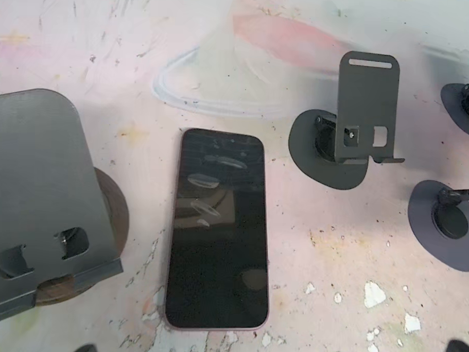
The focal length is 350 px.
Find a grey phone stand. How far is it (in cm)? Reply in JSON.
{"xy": [325, 146], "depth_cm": 33.7}
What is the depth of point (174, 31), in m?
0.36
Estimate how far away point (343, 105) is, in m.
0.28
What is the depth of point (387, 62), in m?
0.29
